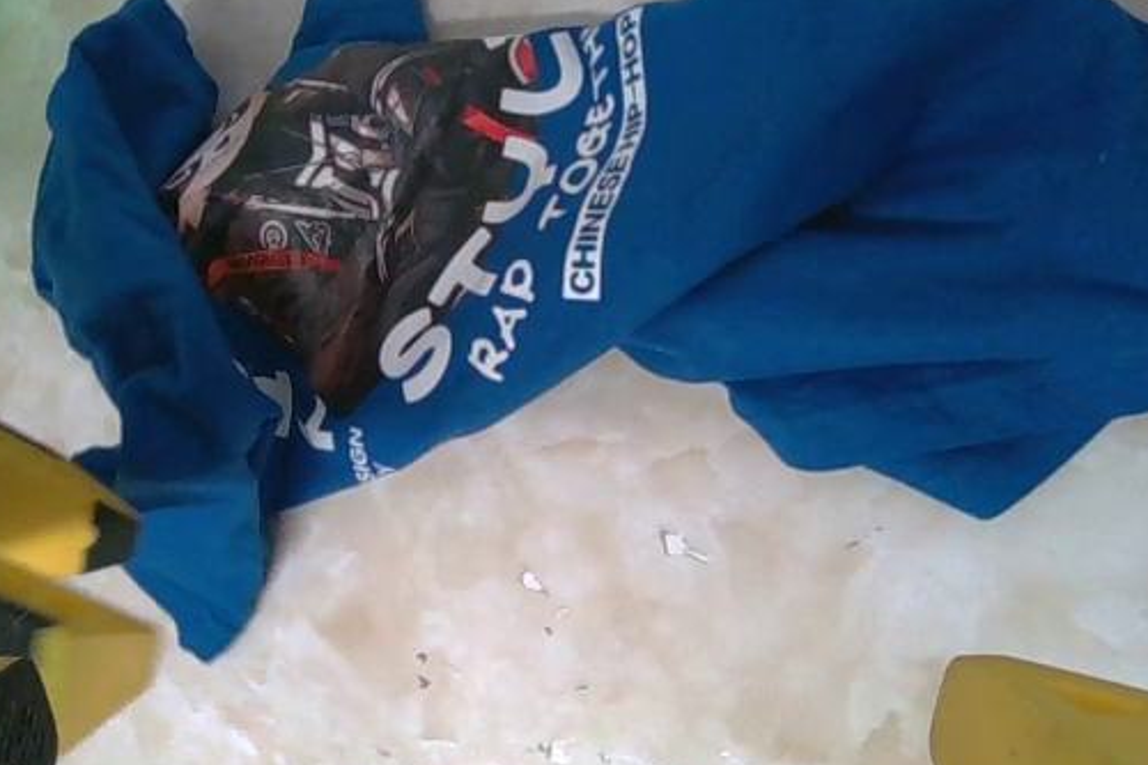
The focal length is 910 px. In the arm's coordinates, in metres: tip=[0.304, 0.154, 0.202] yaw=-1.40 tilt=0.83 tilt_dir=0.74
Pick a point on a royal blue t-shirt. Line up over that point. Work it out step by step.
Royal blue t-shirt: pixel (832, 168)
Where the gripper would land: (836, 613)
Offset right in the picture ≈ 0.016 m
Offset up in the picture ≈ 0.116 m
Picture right, in the arm's axes = (cos(yaw), sin(yaw)) = (cos(-1.40), sin(-1.40)) = (0.170, -0.985)
Picture up, in the arm's axes = (-sin(yaw), cos(yaw)) = (0.985, 0.170)
Move = offset right × picture right + offset up × picture up = 0.016 × (0.170, -0.985) + 0.116 × (0.985, 0.170) = (0.117, 0.004) m
Goal = tip + move = (0.304, 0.154) + (0.117, 0.004) = (0.421, 0.158) m
Length of the move = √(0.117² + 0.004²) = 0.117 m
Lined up already (within 0.02 m)? 0.117 ≥ 0.02, so no
